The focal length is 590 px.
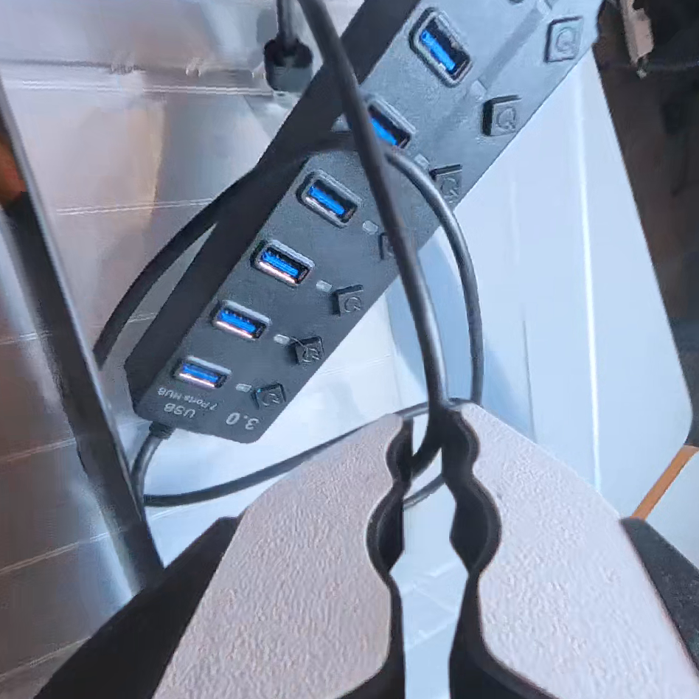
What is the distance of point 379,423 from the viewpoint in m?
0.12

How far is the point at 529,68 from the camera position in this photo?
162 mm

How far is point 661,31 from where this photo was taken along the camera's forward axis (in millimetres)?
1460

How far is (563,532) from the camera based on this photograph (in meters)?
0.08

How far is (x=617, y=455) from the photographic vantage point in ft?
1.18

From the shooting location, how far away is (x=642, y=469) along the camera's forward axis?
0.38 meters

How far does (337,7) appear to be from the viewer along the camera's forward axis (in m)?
0.20
